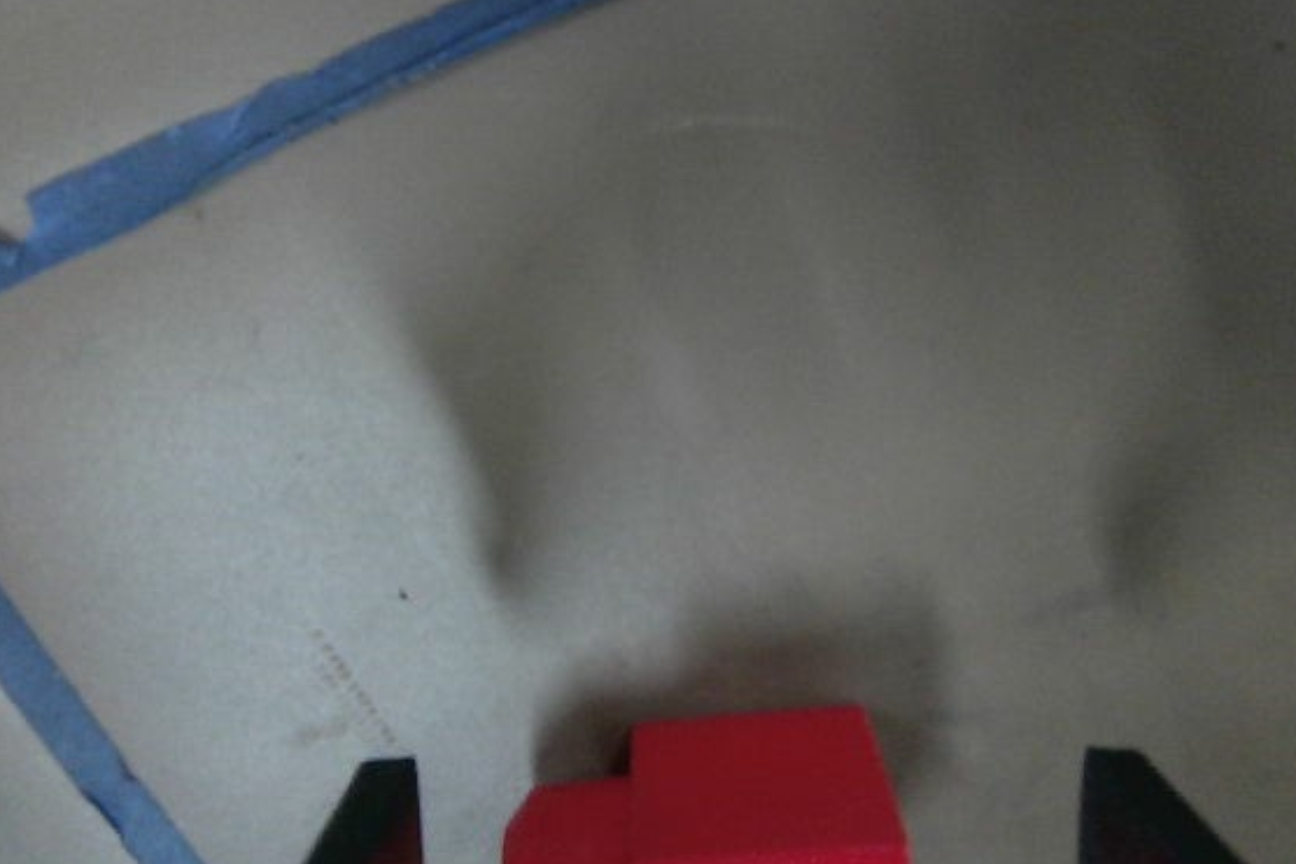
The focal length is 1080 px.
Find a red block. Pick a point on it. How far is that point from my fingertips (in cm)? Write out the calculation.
Where the fingertips would meet: pixel (744, 776), depth ≈ 16.0 cm
Red block: pixel (749, 830), depth ≈ 15.0 cm
Ahead = object depth - fingertip depth = 15.0 - 16.0 = -1.0 cm
Right of the fingertips ≈ 0.0 cm
Down from the fingertips ≈ 0.4 cm
Total distance = sqrt(ahead^2 + right^2 + down^2) = sqrt((-1.0)^2 + 0.0^2 + 0.4^2) = 1.1 cm
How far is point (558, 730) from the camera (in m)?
0.174
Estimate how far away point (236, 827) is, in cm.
17.9
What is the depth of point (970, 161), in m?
0.143
